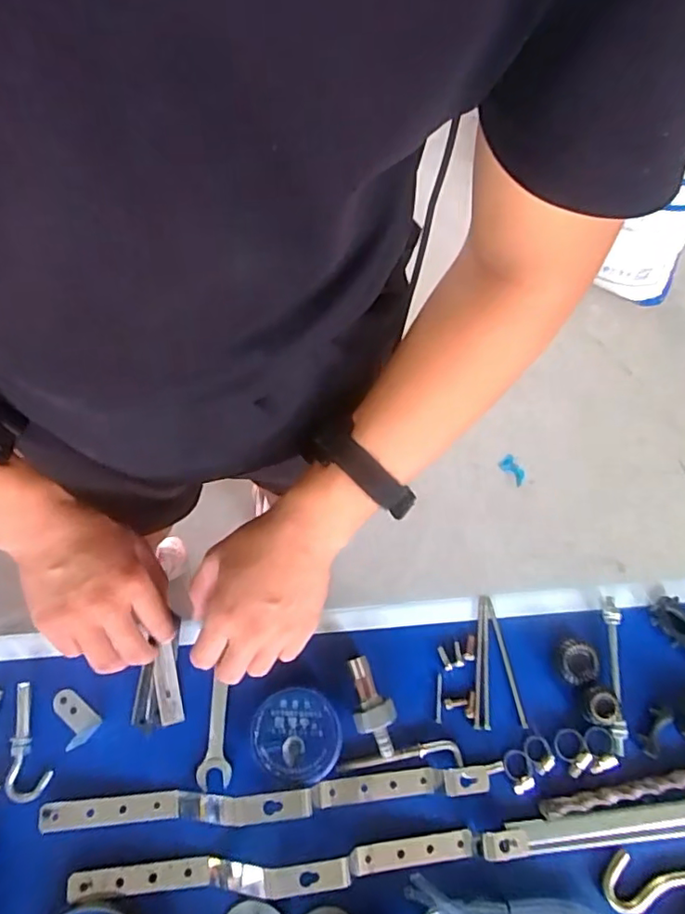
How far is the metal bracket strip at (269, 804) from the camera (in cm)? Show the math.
Edges: (37, 824), (490, 783)
Real span ≈ 34.8 cm
Span in the image = sqrt((490 - 37)^2 + (824 - 783)^2) = 455 px
Focal length ≈ 570 px
Depth = focal length * real span / span in the image = 570 * 34.8 / 455 = 43.6 cm
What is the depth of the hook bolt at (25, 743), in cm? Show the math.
Edges: (30, 683), (13, 803)
Real span ≈ 9.6 cm
Span in the image = sqrt((30 - 13)^2 + (803 - 683)^2) = 121 px
Depth = focal length * real span / span in the image = 570 * 9.6 / 121 = 45.2 cm
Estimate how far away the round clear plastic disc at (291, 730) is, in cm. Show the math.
Edges: (296, 687), (296, 784)
Real span ≈ 7.8 cm
Span in the image = 784 - 687 = 97 px
Depth = focal length * real span / span in the image = 570 * 7.8 / 97 = 45.8 cm
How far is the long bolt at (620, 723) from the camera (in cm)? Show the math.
Edges: (610, 596), (622, 757)
Real span ≈ 13.8 cm
Span in the image = sqrt((622 - 610)^2 + (757 - 596)^2) = 161 px
Depth = focal length * real span / span in the image = 570 * 13.8 / 161 = 48.9 cm
